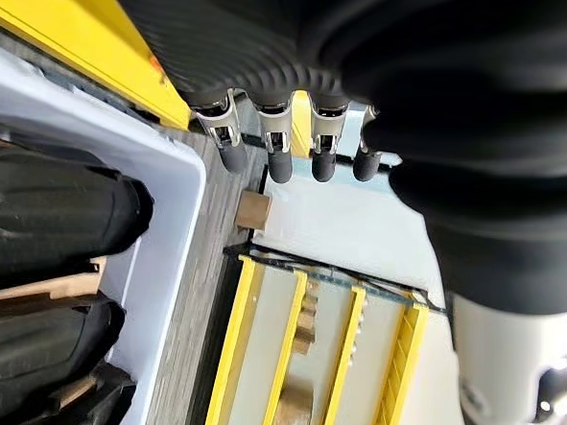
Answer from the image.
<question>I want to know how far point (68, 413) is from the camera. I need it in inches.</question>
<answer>14.0in</answer>
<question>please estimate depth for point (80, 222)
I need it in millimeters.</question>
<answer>373mm</answer>
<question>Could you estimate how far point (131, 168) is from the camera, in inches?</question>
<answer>19.2in</answer>
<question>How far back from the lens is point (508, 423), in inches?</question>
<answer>2.4in</answer>
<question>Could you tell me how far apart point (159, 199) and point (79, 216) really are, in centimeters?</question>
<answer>15.5cm</answer>
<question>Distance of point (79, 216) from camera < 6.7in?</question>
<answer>no</answer>
